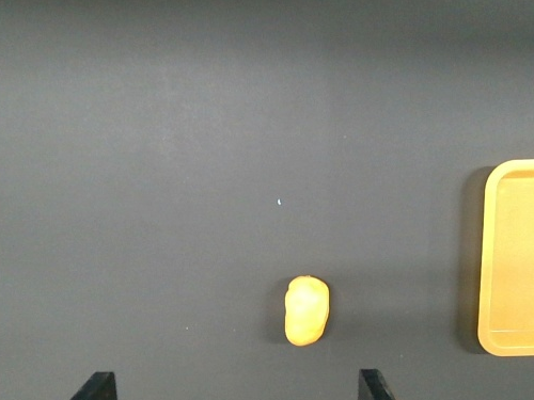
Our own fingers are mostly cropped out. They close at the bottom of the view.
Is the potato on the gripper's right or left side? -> right
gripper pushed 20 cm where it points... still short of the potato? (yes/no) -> yes
